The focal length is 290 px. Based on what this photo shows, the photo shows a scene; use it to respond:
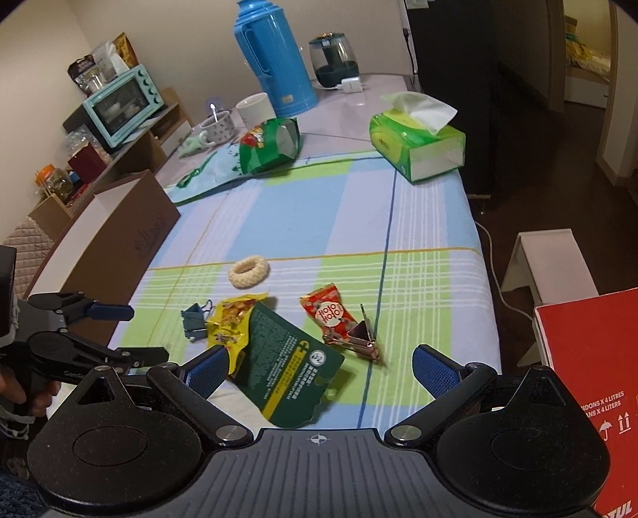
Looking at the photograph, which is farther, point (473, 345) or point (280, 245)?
point (280, 245)

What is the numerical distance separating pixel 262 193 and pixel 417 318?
33.2 cm

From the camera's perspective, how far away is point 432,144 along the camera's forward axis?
0.347m

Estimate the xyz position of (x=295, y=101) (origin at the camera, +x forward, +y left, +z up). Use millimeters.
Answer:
(655, 56, 440)

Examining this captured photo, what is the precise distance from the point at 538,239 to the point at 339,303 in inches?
31.73

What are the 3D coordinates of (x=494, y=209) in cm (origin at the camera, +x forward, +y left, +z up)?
(124.7, -86.3, 32.8)

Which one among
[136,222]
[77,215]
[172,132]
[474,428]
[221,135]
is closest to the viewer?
[474,428]

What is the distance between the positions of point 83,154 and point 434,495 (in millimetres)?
1340

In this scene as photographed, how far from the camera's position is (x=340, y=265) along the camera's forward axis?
1.132ft

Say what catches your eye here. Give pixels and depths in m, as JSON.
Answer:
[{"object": "box", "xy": [120, 247], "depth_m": 0.404}]

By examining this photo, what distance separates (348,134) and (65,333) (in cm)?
55.4

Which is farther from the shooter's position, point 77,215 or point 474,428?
point 77,215

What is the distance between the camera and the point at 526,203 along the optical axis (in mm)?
1215

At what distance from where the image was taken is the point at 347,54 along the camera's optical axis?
2.138 ft

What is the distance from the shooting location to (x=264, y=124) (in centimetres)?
48.8

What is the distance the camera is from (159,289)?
418mm

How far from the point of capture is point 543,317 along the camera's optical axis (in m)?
0.311

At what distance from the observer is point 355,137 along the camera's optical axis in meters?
0.519
